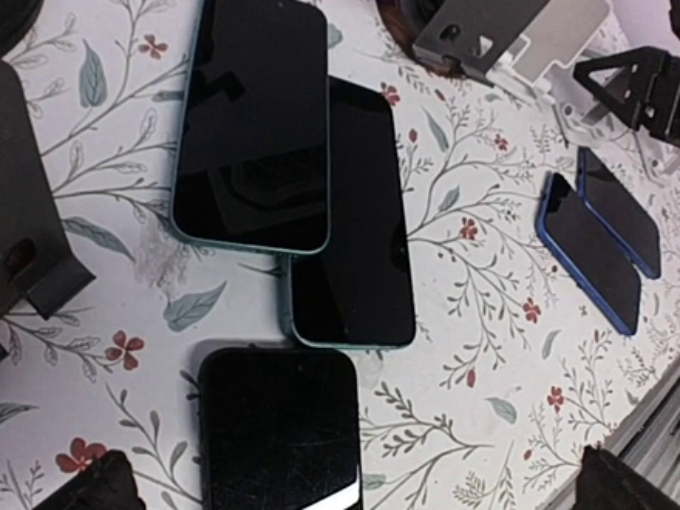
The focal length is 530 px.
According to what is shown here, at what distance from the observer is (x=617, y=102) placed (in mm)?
368

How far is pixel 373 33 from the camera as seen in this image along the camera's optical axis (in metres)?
0.317

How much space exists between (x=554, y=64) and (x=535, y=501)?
0.317m

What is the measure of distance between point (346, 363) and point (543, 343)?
0.550ft

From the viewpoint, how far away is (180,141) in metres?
0.215

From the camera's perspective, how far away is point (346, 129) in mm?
271

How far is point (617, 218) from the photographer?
0.429 metres

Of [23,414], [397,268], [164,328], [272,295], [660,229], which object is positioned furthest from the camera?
[660,229]

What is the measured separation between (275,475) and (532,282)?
0.729 feet

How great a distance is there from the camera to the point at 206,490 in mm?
187

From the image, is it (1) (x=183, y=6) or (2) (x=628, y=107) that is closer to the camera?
(1) (x=183, y=6)

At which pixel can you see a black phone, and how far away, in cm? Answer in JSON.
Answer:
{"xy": [280, 475], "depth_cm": 20.2}

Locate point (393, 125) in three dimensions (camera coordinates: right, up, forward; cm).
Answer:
(3.0, 7.3, 29.3)

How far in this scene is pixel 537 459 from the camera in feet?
0.988

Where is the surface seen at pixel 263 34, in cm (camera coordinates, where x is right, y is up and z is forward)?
(-3.9, 11.1, 24.9)

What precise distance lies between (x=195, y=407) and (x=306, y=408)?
1.83 inches

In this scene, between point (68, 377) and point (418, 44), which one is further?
point (418, 44)

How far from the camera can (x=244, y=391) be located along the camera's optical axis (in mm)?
203
